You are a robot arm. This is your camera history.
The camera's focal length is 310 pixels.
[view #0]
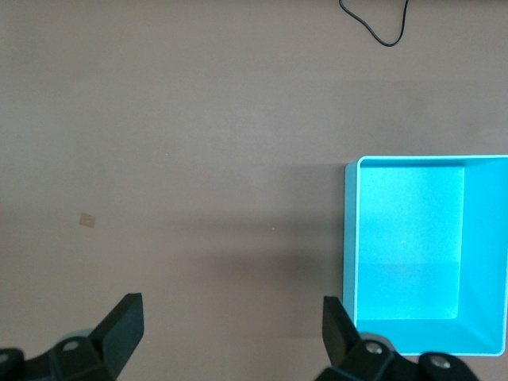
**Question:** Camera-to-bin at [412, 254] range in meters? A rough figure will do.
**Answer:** About 0.57 m

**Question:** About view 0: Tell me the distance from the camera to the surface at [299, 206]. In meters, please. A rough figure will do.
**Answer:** About 0.57 m

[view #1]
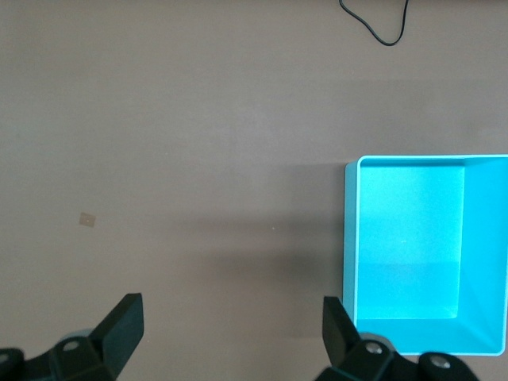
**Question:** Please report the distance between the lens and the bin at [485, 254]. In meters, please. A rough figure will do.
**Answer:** About 0.52 m

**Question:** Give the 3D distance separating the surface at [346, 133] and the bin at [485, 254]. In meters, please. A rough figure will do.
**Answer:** About 0.31 m

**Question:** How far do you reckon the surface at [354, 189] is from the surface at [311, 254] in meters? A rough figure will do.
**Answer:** About 0.16 m

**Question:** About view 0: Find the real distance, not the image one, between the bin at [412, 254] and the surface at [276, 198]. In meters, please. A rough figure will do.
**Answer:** About 0.28 m

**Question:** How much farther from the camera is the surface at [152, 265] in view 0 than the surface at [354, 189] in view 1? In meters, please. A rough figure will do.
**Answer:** 0.09 m

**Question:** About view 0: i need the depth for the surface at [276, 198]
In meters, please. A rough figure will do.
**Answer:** About 0.57 m

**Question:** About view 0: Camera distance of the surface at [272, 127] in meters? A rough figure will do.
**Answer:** About 0.56 m

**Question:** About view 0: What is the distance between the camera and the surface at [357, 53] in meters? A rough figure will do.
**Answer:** About 0.55 m

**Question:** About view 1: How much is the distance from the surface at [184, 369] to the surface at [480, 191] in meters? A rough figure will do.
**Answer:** About 0.64 m

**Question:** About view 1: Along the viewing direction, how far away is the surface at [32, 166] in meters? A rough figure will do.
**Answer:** About 0.58 m

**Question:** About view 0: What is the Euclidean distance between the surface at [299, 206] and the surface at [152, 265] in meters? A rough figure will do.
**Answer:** About 0.30 m

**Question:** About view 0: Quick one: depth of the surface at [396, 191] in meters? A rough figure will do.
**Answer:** About 0.57 m

